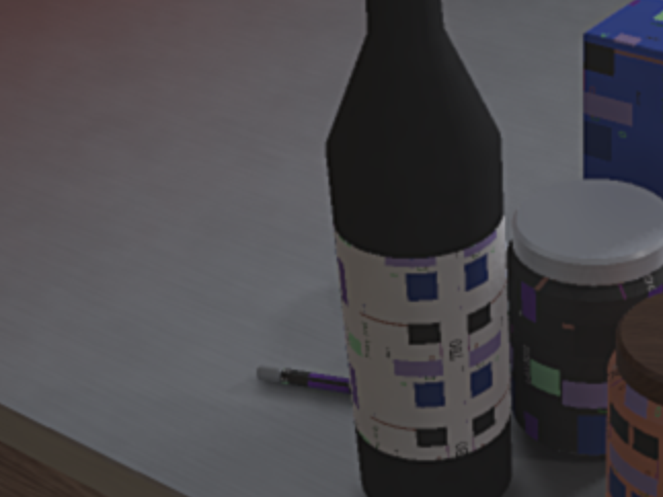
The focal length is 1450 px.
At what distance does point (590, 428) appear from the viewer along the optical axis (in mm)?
701

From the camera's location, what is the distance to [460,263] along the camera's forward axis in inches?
24.19

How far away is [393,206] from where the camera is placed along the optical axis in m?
0.598

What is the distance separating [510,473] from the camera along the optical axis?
70.4 cm

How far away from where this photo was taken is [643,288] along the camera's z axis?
66.4 centimetres

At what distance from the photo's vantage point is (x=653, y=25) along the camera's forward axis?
2.393 feet

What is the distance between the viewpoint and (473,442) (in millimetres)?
667

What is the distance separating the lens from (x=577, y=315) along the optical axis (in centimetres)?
66.7
